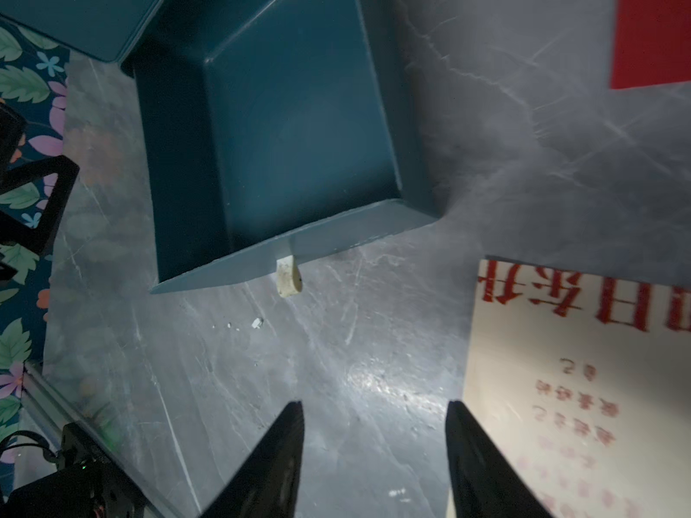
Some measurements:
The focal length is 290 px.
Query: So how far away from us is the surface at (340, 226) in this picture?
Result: 13.2 cm
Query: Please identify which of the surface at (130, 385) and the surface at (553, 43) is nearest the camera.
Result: the surface at (553, 43)
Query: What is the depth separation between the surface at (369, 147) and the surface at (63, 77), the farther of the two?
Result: 34.1 cm
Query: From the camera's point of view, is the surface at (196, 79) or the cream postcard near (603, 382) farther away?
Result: the surface at (196, 79)
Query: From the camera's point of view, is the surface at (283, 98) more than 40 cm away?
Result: no
